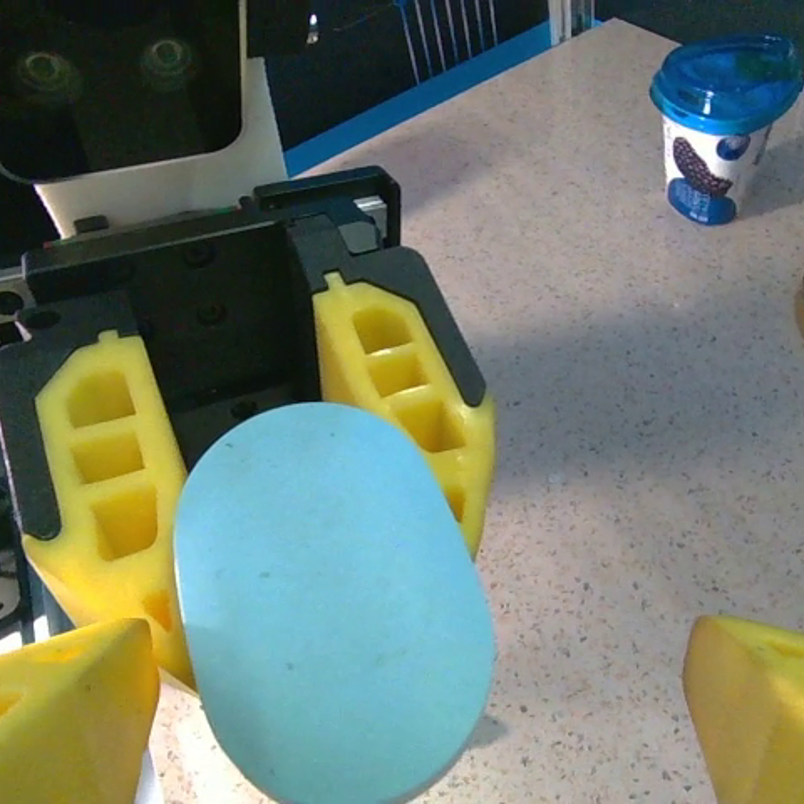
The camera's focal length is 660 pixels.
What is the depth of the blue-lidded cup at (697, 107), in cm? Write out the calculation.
Actual span ≈ 8.9 cm
Edges: (652, 84), (765, 142)
Apparent span = √((765 - 652)² + (142 - 84)²) = 127 px
Distance from the camera = focal length × actual span / apparent span = 660 × 8.9 / 127 = 46.3 cm
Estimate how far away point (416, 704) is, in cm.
8.3
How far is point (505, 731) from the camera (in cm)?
33.0
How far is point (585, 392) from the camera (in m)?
0.45
